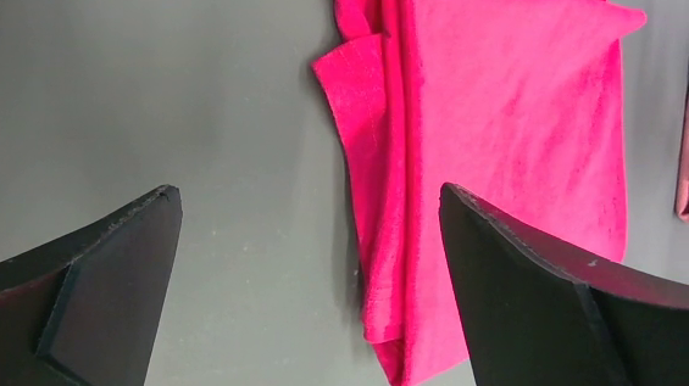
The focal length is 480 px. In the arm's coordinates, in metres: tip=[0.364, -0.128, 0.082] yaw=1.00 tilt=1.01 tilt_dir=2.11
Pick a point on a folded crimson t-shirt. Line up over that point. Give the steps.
Folded crimson t-shirt: at (494, 111)
Where the gripper would land: (222, 179)
Offset right in the picture ≈ 0.150 m
Offset up in the picture ≈ 0.031 m
Picture right, in the arm's axes = (cos(yaw), sin(yaw)) = (cos(1.00), sin(1.00)) = (0.540, 0.841)
Picture up, in the arm's axes = (-sin(yaw), cos(yaw)) = (-0.841, 0.540)
Move = offset right × picture right + offset up × picture up = 0.150 × (0.540, 0.841) + 0.031 × (-0.841, 0.540) = (0.055, 0.143) m
Goal = tip + move = (0.364, -0.128) + (0.055, 0.143) = (0.419, 0.015) m
Length of the move = √(0.055² + 0.143²) = 0.153 m
Lined up to begin with (within 0.02 m)? 0.153 ≥ 0.02, so no
